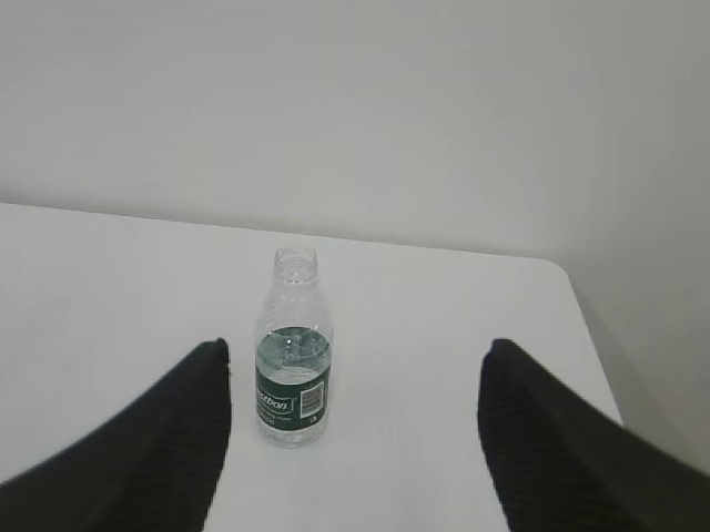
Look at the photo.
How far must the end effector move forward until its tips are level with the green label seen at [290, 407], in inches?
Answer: About 8.9 inches
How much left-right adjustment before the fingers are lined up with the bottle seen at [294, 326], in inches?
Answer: 1.5 inches to the left
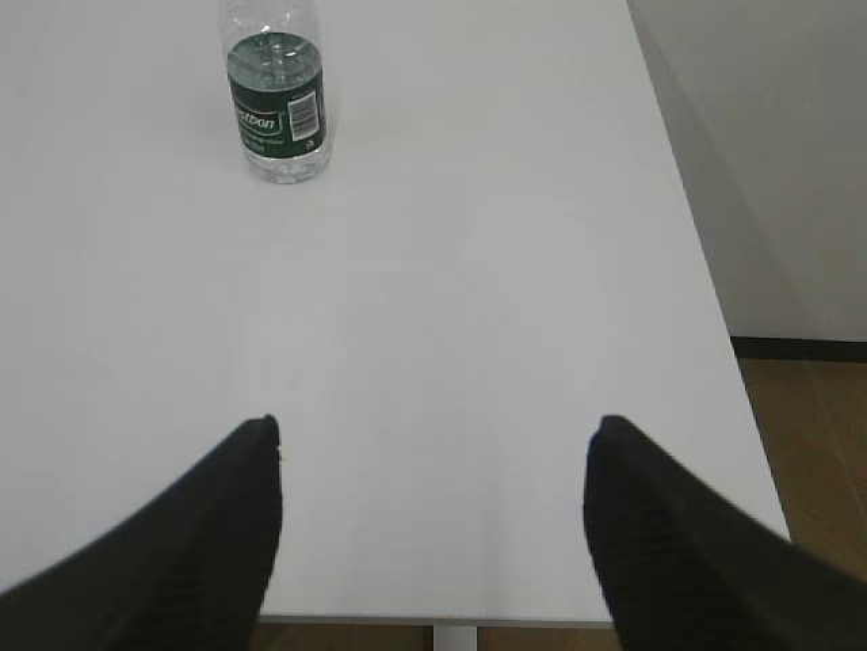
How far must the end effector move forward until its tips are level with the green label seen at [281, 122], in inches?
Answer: About 13.1 inches
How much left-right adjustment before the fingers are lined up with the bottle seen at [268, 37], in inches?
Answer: 3.4 inches to the left
